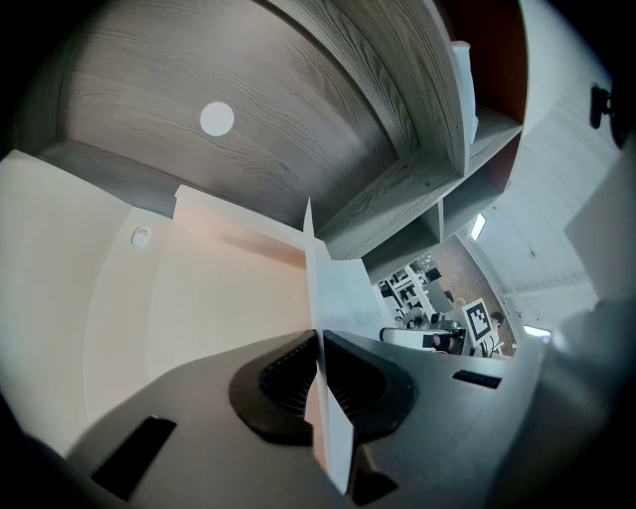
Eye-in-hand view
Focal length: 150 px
Measured from the camera, the spot at pixel 427,266 is 84.0 inches away.
From the viewpoint of this photo, the spot at pixel 208,208 is 5.6 inches away.
The spot at pixel 218,253 is at a depth of 6.7 inches.
Between the spot at pixel 192,335 and the spot at pixel 254,262, the one closer to the camera is the spot at pixel 192,335.
The depth at the spot at pixel 334,218 is 14.1 inches.
From where the picture was taken, the spot at pixel 185,263 is about 5.3 inches away.
